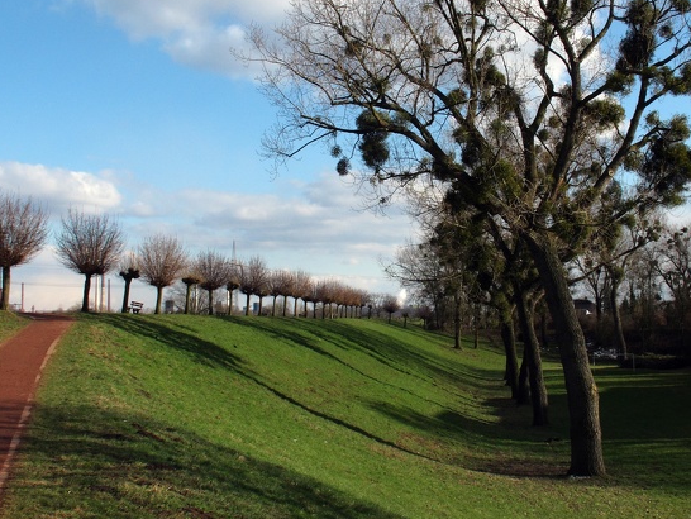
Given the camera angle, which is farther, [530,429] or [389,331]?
[389,331]

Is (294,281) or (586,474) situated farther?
(294,281)

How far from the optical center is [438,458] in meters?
19.0

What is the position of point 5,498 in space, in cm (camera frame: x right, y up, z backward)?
(-358, -252, -790)

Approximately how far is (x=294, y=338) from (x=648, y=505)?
21.1m

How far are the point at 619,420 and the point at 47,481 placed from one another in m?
23.9

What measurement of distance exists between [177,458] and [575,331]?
1006 centimetres

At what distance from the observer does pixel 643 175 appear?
1850cm

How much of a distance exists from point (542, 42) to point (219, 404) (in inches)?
458

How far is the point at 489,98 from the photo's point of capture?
19.3 metres

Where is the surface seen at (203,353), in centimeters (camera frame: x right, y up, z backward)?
(-436, -290, -2262)

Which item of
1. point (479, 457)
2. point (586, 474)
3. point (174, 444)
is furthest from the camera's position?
point (479, 457)

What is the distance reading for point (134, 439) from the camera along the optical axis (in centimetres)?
1065

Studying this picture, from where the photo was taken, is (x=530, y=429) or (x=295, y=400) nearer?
(x=295, y=400)

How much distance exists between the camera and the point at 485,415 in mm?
30267

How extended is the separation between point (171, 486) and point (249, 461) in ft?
9.10

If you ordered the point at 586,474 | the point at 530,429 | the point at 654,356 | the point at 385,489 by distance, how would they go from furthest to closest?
the point at 654,356, the point at 530,429, the point at 586,474, the point at 385,489

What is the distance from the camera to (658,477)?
16885 mm

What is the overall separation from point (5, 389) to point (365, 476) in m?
6.84

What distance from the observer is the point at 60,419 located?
11.5 meters

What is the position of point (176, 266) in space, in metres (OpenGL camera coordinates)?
(-8.85, -0.36, -38.75)

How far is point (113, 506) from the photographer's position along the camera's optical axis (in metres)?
7.66

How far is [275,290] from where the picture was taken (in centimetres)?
5999
